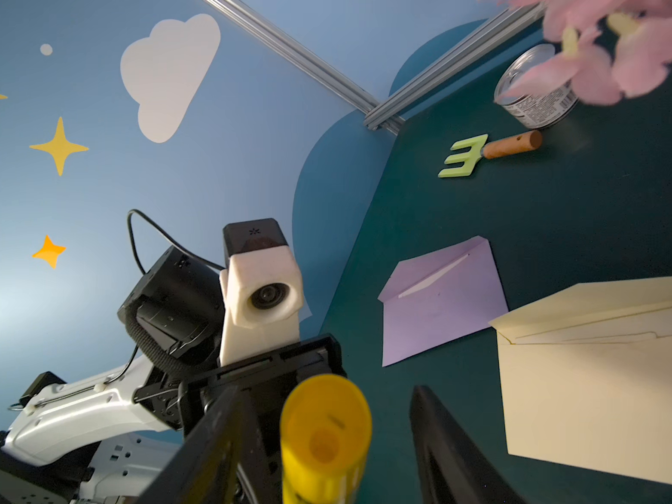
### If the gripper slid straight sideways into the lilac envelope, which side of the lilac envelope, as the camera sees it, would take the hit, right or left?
left

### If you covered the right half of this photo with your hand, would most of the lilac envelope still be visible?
no

